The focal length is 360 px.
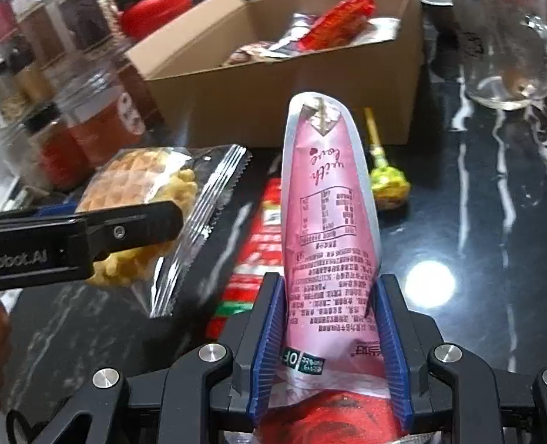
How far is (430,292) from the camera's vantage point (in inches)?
7.01

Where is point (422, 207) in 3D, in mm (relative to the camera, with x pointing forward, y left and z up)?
(217, -95, 8)

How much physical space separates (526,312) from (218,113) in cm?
27.8

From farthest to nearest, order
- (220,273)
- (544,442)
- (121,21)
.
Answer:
(121,21)
(220,273)
(544,442)

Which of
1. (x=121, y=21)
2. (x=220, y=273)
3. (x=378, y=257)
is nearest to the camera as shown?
(x=378, y=257)

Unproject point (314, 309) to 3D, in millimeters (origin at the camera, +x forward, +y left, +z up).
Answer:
(111, -12, -27)

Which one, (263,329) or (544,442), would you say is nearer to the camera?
(544,442)

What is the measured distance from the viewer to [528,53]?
0.653 ft

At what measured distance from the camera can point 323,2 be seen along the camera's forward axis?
408 millimetres

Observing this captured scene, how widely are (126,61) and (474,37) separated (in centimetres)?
38.8

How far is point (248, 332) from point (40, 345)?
0.265 metres

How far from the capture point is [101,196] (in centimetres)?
19.3

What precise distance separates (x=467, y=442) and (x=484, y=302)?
13.6cm

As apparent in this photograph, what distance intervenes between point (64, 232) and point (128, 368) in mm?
143

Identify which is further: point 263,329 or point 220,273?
point 220,273

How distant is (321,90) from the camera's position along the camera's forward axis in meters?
0.249

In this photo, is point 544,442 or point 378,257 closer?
point 544,442

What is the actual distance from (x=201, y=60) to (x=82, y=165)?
0.647 ft

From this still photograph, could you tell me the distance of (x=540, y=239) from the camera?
0.168 meters

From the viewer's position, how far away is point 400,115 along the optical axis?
0.804 feet

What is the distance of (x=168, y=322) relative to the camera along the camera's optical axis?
0.743ft

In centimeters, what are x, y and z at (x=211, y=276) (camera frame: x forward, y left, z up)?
(24.1, 4.3, -3.7)

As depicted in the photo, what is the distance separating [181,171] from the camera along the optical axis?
0.192 meters
